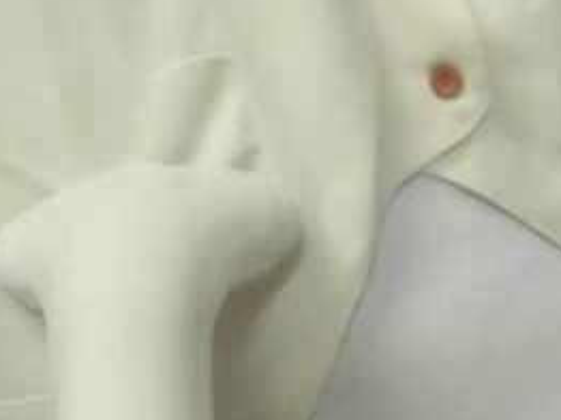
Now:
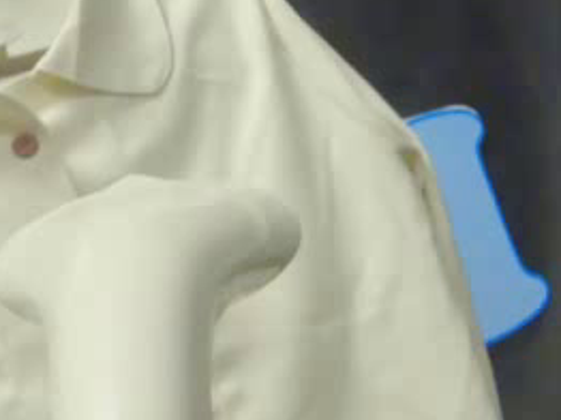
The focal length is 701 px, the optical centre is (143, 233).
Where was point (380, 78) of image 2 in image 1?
out of view
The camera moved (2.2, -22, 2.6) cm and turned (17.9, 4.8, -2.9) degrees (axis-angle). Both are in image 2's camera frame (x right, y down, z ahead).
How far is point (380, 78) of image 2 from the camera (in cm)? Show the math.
Same point in image 1: out of view, so can't triangulate
Depth by eye ≈ 79.0 cm
